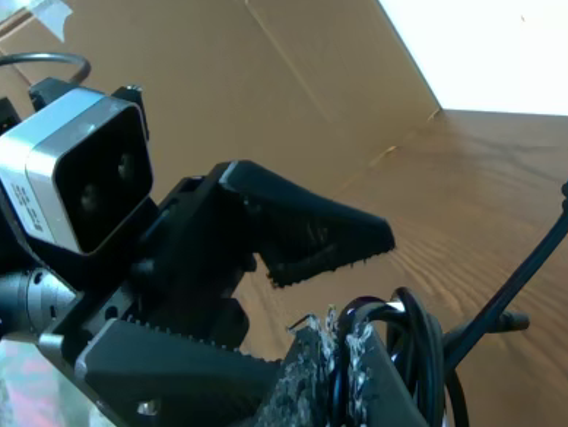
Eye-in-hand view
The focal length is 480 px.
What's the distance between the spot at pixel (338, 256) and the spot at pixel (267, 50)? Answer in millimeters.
752
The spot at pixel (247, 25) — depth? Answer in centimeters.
87.1
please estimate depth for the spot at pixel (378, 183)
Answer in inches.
35.8
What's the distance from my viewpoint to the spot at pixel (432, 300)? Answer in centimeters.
55.7
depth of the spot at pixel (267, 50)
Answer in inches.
35.0
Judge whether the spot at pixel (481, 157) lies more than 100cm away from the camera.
No.
